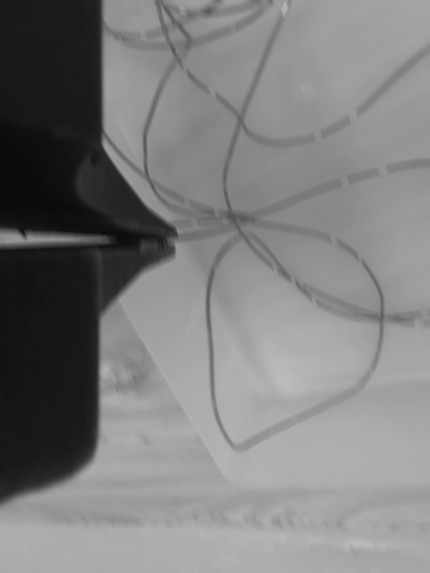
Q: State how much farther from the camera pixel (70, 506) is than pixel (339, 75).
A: Around 26 centimeters.
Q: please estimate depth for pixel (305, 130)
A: Around 15 centimeters.
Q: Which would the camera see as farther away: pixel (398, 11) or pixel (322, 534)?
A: Pixel (322, 534).
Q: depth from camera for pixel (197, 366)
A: Around 19 centimeters.
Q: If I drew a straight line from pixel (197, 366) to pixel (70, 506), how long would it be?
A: Around 31 centimeters.
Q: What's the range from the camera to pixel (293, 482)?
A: Around 17 centimeters.
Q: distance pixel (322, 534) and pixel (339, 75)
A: Around 28 centimeters.
